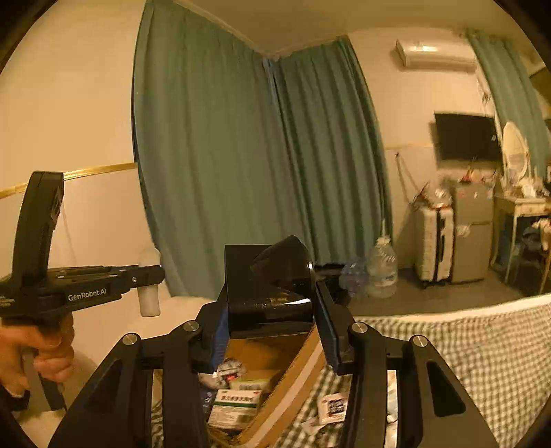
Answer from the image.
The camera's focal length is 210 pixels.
| depth of the point at column 422, row 177 | 58.5 in |
| pixel of the small packet | column 332, row 407 |
